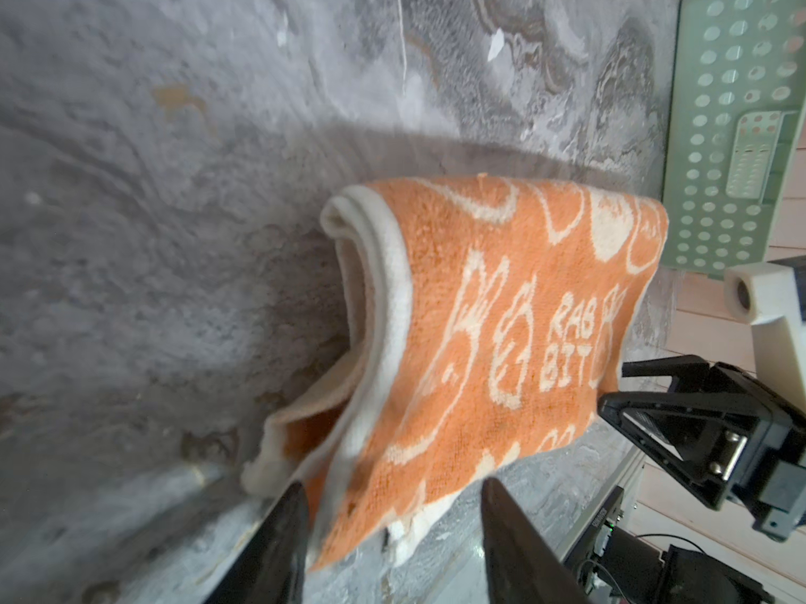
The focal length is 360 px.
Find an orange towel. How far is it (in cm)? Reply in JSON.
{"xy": [498, 274], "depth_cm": 11.9}
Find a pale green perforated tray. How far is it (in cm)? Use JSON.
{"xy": [757, 15], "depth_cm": 24.7}
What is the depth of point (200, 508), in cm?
8.9
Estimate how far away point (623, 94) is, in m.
0.231
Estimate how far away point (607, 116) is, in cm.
21.9
